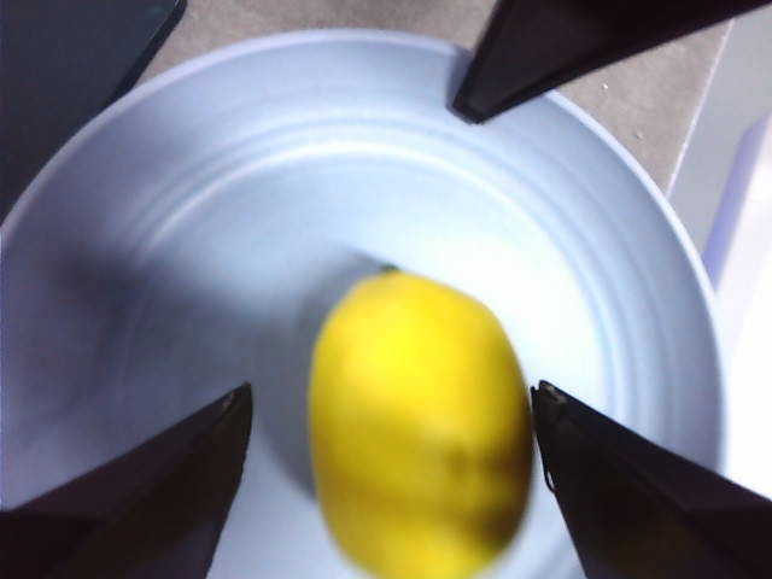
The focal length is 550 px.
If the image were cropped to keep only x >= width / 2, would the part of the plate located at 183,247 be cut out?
yes
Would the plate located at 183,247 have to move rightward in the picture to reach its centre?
yes
